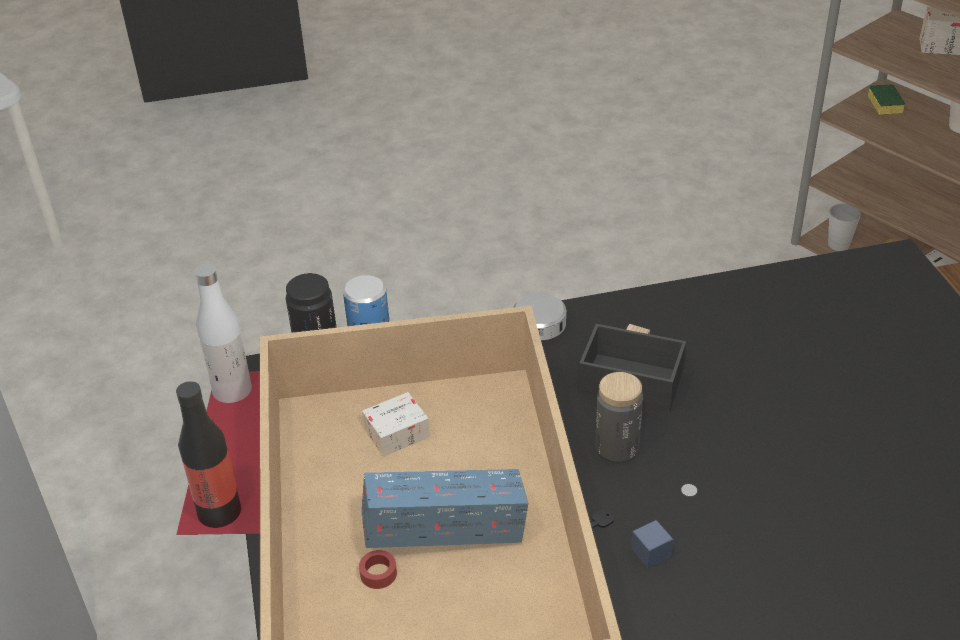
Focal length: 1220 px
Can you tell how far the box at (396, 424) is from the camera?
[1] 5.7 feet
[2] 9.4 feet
[1] 5.7 feet

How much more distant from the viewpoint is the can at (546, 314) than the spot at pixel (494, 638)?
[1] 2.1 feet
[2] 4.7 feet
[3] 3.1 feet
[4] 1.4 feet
[4] 1.4 feet

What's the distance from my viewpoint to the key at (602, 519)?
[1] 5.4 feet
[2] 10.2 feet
[1] 5.4 feet

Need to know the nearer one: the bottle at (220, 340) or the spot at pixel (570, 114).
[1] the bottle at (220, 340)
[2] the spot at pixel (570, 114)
[1] the bottle at (220, 340)

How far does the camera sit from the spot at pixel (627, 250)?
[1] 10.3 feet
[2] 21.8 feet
[1] 10.3 feet

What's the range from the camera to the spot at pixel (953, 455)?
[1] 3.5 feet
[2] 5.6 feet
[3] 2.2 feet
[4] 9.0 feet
[2] 5.6 feet

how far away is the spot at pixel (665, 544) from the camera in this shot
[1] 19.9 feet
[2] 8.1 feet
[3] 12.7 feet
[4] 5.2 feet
[4] 5.2 feet

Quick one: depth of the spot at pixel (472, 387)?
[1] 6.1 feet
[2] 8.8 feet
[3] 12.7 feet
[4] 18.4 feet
[1] 6.1 feet

